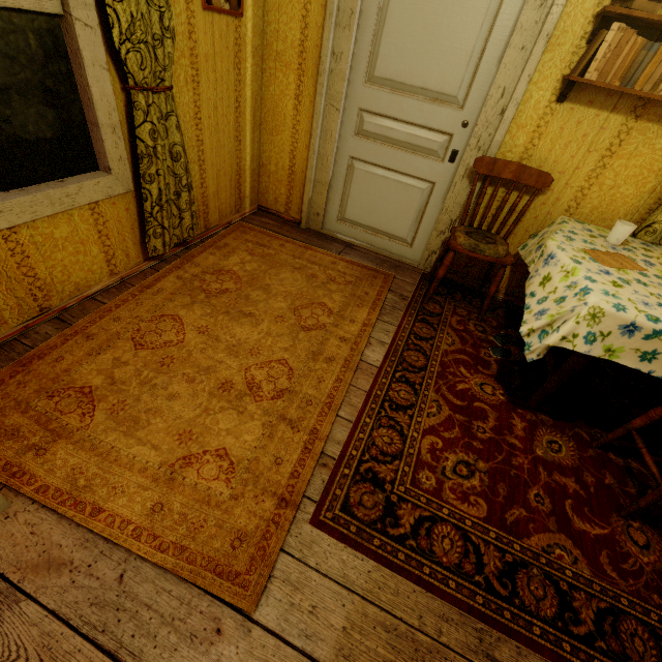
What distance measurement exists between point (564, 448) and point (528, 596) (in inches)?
35.9

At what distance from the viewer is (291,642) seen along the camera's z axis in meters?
1.14

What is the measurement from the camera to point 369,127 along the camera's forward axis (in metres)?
2.82

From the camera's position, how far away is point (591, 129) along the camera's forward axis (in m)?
2.25

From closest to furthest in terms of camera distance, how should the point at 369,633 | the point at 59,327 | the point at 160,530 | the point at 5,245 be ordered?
the point at 369,633, the point at 160,530, the point at 5,245, the point at 59,327

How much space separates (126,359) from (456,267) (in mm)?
2784

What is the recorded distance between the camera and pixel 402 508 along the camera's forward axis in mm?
1533

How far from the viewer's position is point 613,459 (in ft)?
6.42

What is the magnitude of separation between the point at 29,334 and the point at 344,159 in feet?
8.89

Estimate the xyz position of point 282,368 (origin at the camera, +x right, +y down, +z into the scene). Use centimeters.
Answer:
(-29, 23, 202)

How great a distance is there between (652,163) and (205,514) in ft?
11.1

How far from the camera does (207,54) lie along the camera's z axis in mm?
2295

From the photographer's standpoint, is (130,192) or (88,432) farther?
(130,192)

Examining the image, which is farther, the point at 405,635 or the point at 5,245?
the point at 5,245

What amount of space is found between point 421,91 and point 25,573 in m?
3.51

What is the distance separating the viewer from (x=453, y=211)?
288 centimetres

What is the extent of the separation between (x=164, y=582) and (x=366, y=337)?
169 cm

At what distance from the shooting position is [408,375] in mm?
2168

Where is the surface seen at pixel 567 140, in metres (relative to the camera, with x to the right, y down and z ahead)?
(1.67, -1.34, 2.33)

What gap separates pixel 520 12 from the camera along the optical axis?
212 cm

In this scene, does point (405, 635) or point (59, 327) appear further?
point (59, 327)

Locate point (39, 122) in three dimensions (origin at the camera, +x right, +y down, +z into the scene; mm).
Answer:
(-1466, -1050, 1667)

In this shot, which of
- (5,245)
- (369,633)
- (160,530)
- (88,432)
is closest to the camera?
(369,633)
